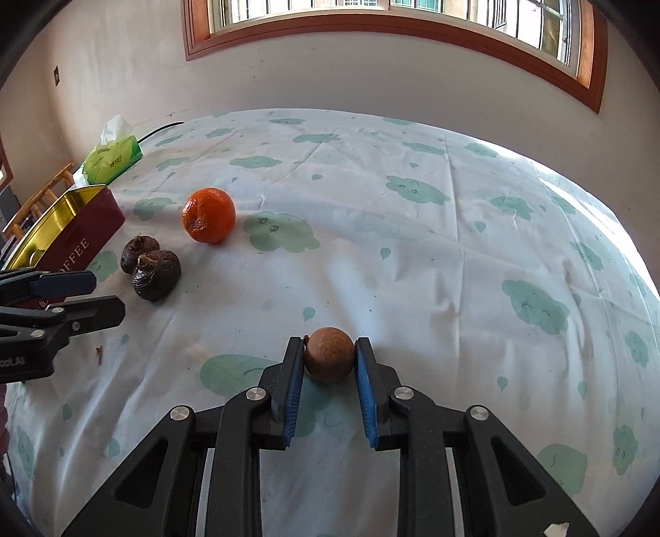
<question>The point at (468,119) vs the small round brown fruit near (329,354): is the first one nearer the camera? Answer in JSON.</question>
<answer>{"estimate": false}</answer>
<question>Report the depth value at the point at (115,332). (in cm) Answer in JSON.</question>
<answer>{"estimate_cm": 13.1}</answer>
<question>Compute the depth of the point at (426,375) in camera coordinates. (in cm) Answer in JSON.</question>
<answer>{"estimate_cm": 11.8}</answer>
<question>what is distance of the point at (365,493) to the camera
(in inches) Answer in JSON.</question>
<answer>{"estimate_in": 3.3}</answer>
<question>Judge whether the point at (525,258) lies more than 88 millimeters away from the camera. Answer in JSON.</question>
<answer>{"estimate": true}</answer>
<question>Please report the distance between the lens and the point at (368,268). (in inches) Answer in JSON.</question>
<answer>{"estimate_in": 6.4}</answer>
